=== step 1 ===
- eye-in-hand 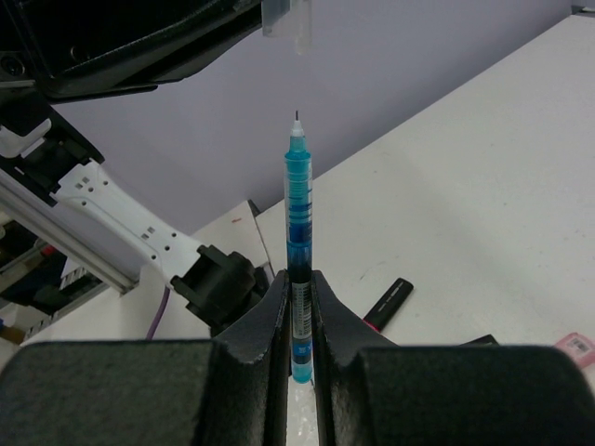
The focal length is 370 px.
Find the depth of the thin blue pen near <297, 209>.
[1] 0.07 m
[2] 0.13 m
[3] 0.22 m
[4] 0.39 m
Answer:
[2]
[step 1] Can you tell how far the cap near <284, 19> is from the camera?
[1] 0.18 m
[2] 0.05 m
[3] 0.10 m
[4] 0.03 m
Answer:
[3]
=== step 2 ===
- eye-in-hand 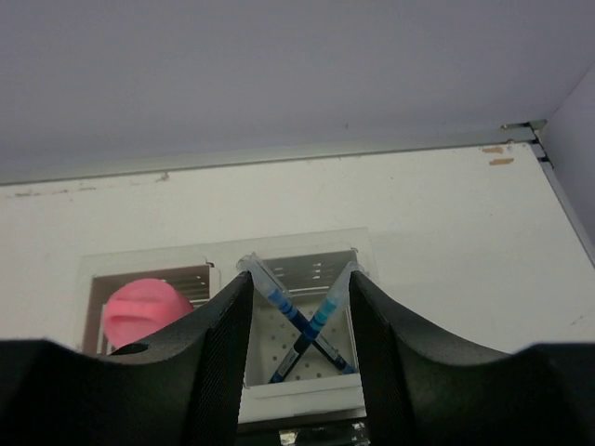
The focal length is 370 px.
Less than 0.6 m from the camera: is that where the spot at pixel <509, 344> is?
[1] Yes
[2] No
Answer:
[1]
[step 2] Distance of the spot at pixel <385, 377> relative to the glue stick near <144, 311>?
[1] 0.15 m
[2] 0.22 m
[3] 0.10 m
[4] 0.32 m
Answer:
[1]
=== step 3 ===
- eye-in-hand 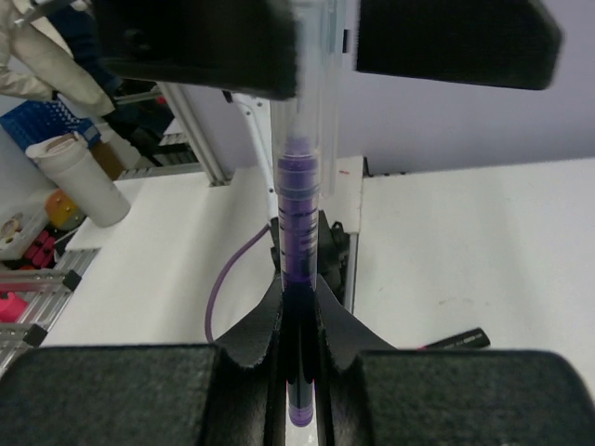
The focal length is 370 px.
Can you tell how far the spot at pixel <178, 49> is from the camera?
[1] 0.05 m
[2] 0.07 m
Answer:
[2]
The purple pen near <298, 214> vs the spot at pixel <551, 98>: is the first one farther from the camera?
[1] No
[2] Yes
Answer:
[1]
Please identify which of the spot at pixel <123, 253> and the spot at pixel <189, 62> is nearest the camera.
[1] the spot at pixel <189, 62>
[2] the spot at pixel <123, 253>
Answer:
[1]
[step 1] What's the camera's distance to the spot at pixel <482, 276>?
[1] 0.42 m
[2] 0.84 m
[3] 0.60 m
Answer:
[1]
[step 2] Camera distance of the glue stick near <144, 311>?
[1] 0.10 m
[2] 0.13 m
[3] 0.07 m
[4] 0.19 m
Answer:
[4]
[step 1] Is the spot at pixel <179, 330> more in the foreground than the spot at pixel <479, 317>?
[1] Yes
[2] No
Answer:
[2]
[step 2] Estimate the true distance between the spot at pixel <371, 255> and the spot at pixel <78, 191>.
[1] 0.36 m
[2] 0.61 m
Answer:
[1]
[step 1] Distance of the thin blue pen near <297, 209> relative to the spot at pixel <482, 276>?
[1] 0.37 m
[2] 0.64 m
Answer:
[1]
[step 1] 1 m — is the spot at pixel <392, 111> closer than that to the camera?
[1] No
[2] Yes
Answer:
[2]
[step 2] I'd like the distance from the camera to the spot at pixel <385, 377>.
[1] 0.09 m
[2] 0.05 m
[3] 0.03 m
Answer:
[1]
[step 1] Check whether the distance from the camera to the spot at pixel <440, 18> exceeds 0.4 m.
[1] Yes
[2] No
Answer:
[1]
